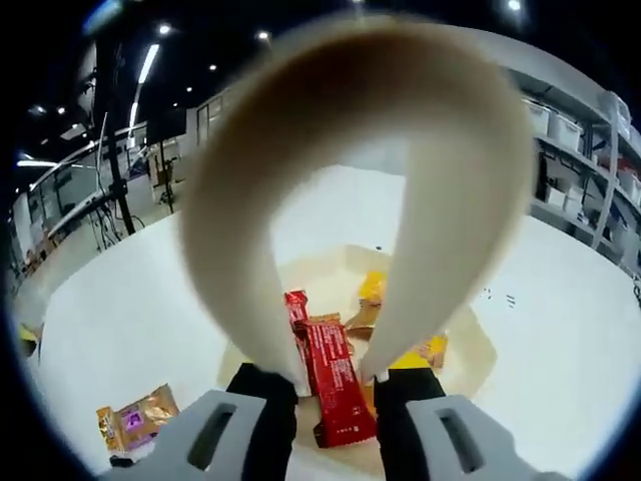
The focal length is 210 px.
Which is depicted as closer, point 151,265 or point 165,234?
point 151,265

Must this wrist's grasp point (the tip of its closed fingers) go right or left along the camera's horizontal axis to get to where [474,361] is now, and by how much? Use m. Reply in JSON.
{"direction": "right", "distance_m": 0.109}

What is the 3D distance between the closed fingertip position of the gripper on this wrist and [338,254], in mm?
139

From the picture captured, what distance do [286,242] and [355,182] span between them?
43.0 centimetres

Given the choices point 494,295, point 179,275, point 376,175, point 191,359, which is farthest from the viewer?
point 376,175

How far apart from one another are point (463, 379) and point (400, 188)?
604 mm

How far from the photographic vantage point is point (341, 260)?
0.254m

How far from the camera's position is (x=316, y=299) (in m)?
0.210

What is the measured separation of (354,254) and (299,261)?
65 mm

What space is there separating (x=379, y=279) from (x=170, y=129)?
9.030 feet

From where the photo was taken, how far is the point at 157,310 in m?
0.185

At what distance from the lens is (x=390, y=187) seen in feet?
2.080

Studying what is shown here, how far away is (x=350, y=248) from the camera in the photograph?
10.11 inches

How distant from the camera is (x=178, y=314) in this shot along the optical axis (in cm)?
18.8

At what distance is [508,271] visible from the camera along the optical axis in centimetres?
26.0

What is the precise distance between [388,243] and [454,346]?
0.680ft

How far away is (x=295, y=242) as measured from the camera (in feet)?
1.078

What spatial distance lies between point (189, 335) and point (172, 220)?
0.388m

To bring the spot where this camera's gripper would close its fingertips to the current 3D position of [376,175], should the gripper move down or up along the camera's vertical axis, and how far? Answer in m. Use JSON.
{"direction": "up", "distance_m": 0.351}

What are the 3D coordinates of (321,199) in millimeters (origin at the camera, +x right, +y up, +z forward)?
(-27, 122, 508)

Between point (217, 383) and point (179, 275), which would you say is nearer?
point (217, 383)

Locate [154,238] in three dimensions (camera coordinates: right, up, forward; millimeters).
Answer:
(-385, 23, 338)

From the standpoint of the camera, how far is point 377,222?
0.398 meters

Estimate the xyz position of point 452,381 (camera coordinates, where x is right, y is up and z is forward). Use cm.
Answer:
(9.8, -10.7, 12.7)

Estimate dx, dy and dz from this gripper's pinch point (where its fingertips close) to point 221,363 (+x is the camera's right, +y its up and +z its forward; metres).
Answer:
(-0.108, -0.044, 0.020)

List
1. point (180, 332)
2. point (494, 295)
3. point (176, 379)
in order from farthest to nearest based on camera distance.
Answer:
point (494, 295) → point (180, 332) → point (176, 379)

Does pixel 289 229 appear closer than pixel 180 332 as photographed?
No
